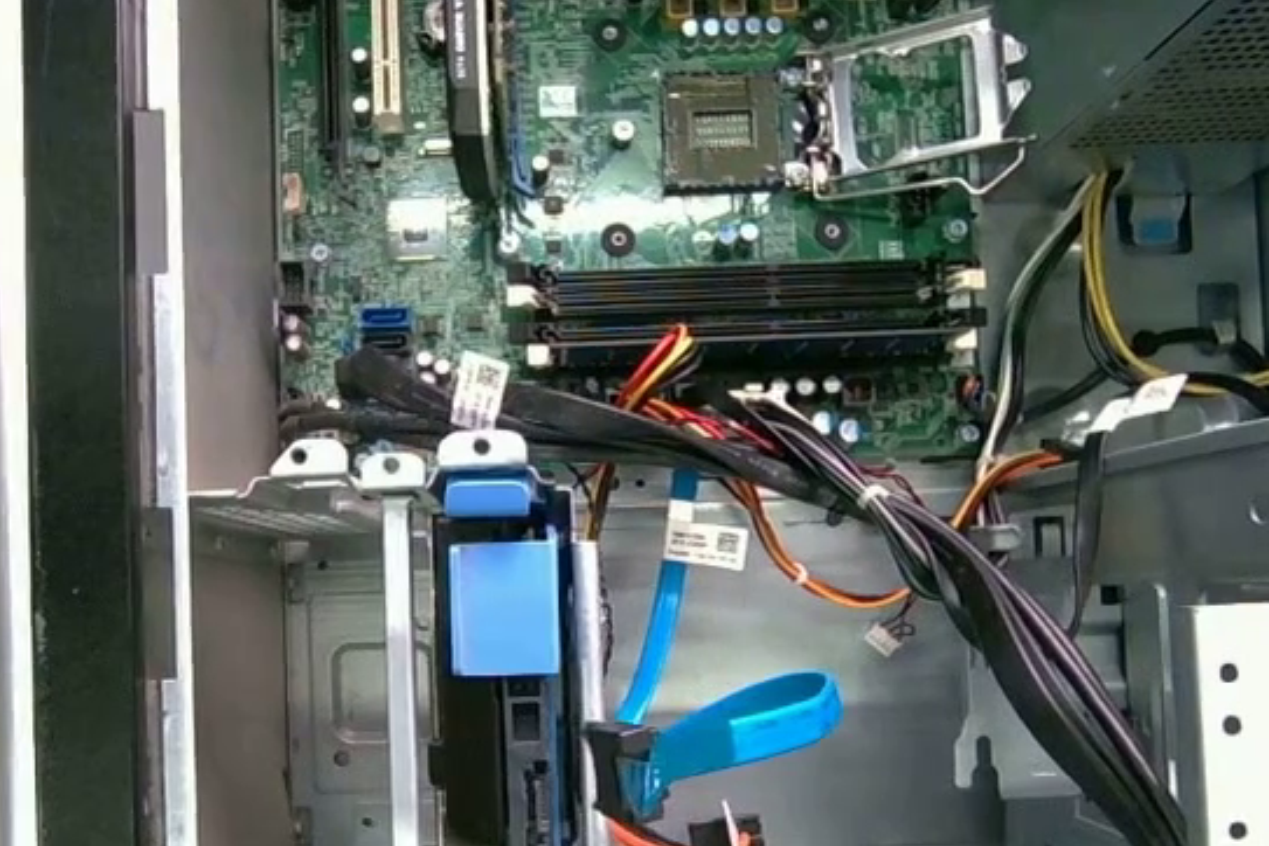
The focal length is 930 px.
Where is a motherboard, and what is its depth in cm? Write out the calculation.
Pixel: (534, 178)
Endpoints: (279, 224), (973, 224)
Size in the image = 973 - 279 = 694 px
Actual size ≈ 24.3 cm
Distance from the camera = focal length × actual size / size in the image = 930 × 24.3 / 694 = 32.6 cm
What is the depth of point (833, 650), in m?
0.336
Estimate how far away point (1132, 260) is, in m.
0.331
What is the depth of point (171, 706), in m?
0.171
